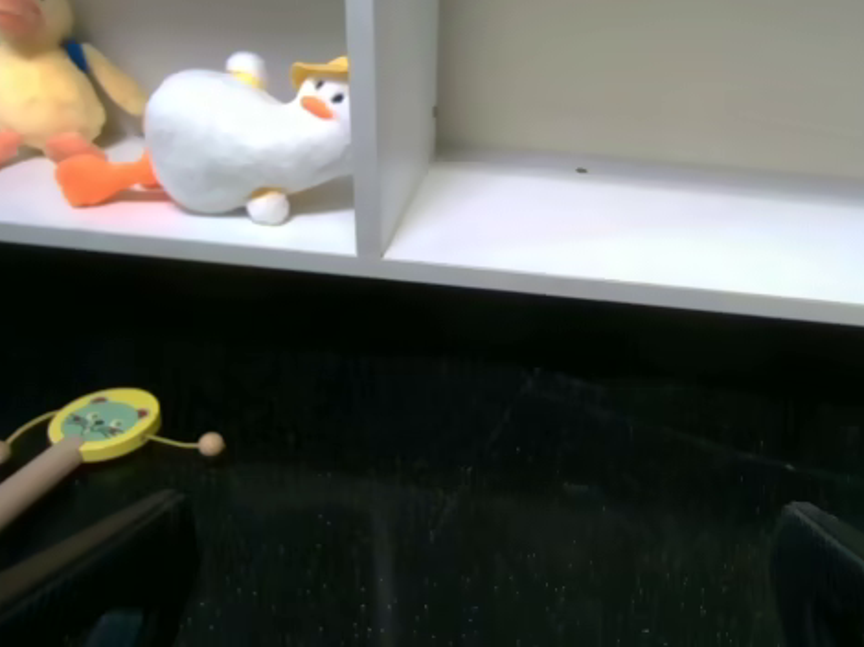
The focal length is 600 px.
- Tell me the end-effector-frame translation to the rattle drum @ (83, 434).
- 20.4 cm left; 11.8 cm down; 16.0 cm forward
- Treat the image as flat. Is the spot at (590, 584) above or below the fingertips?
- below
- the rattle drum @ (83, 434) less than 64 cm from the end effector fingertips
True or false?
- true
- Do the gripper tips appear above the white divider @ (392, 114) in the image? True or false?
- false
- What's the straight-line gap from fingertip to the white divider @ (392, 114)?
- 25.4 cm
